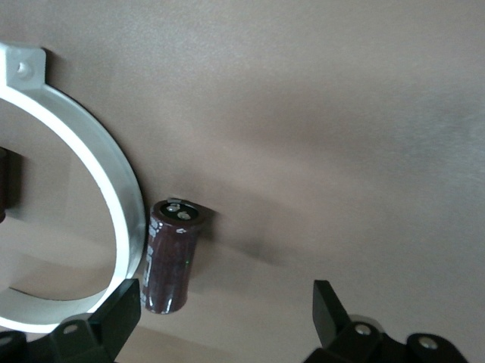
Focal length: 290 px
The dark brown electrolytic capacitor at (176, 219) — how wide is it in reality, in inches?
1.0 in or so.
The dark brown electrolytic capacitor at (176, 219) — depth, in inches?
Somewhere near 6.1 in.
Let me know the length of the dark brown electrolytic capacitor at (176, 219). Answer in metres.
Looks like 0.066 m.
